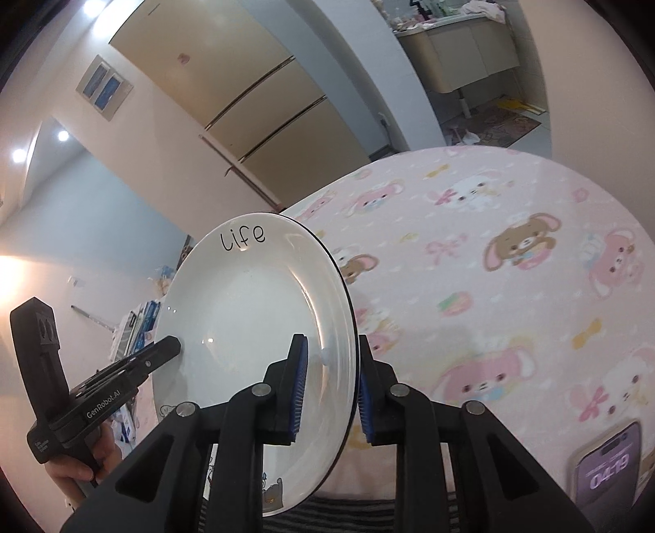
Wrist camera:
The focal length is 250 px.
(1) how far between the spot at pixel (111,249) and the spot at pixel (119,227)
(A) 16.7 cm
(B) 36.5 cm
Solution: B
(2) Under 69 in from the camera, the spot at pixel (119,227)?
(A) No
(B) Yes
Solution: A
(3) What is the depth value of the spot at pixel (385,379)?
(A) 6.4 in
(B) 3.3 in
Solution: B
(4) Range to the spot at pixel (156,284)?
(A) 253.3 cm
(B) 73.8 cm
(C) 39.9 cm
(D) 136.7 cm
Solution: A
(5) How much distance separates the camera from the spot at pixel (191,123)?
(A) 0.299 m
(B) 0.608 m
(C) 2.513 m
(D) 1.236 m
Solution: D
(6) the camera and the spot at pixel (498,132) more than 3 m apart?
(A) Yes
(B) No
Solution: B
